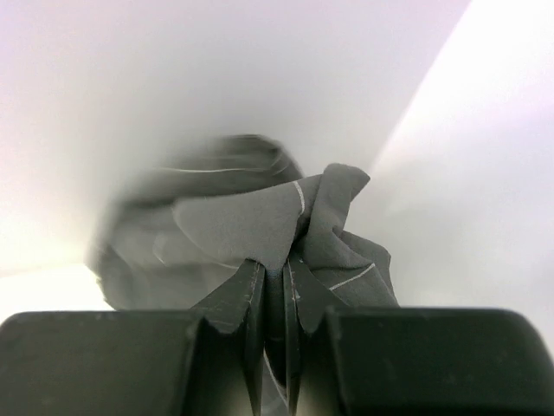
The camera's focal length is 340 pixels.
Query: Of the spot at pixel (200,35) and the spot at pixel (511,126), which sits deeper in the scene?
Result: The spot at pixel (511,126)
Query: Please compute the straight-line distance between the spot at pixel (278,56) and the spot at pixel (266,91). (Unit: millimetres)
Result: About 30 mm
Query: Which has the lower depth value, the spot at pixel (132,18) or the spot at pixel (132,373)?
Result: The spot at pixel (132,373)
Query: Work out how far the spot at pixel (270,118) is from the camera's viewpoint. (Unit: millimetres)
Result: About 289 mm
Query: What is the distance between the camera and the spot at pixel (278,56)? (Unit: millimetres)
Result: About 240 mm
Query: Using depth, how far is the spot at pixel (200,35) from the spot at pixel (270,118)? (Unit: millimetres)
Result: About 95 mm
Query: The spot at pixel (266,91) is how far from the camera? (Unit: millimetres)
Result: About 264 mm
